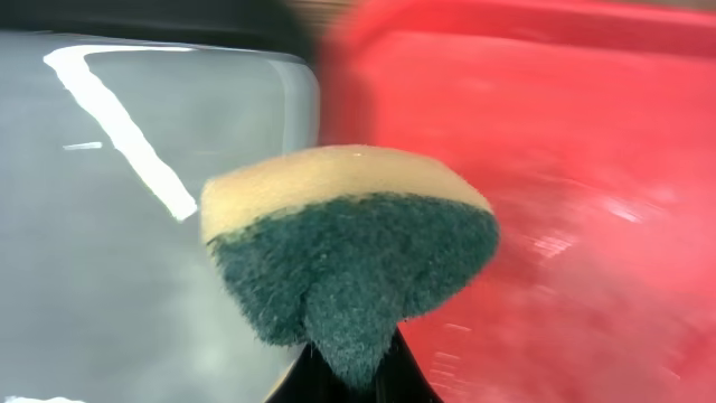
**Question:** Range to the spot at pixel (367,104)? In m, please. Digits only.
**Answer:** 0.160

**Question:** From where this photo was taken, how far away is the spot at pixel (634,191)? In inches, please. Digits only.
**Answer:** 6.9

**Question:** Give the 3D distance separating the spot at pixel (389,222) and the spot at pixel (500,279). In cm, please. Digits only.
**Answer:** 12.1

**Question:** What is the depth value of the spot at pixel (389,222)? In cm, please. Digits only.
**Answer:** 7.1

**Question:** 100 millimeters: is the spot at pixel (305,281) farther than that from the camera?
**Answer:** No.

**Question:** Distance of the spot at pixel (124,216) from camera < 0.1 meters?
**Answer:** No.

